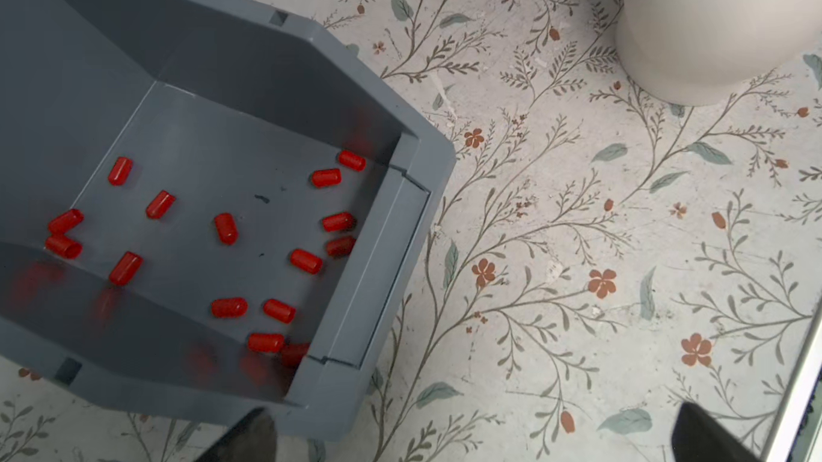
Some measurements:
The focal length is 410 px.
For alignment with the grey bin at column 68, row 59, what lateral step should the arm take? A rough figure will do.
Answer:
Left by 230 millimeters
Compute the distance along the gripper's forward axis from the finger tips to the grey bin. A rough figure will do.
Answer:
179 millimeters
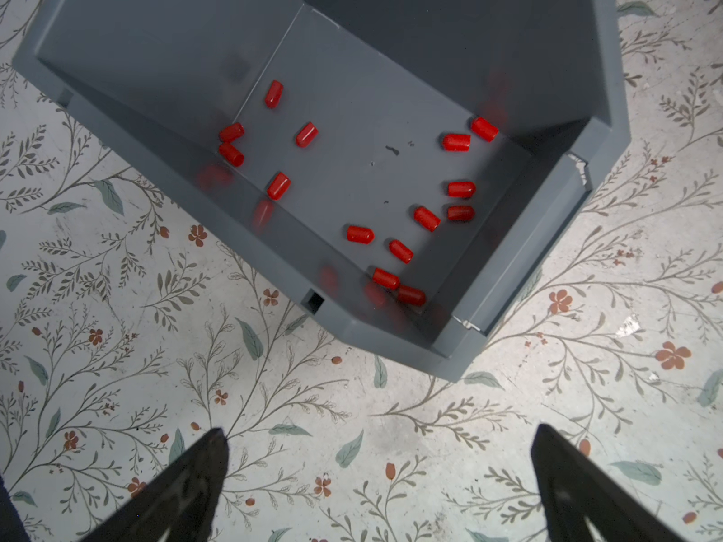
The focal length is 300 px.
For alignment with the grey bin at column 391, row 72, what lateral step should the arm take? A rough figure will do.
Answer:
Right by 12 millimeters
Compute the distance along the gripper's forward axis from the finger tips to the grey bin. A rough figure will do.
Answer:
197 millimeters
